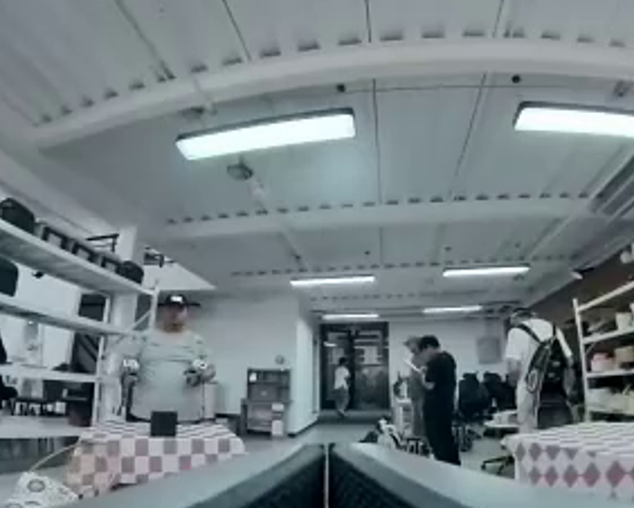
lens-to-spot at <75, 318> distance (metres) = 2.19
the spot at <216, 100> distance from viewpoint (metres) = 2.01
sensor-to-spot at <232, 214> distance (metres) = 3.90
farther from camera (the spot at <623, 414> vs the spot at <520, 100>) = spot at <623, 414>
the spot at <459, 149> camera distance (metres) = 2.72
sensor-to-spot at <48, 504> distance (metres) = 0.98
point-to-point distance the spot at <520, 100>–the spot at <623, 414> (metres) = 3.61
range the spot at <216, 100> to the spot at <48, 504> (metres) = 2.31
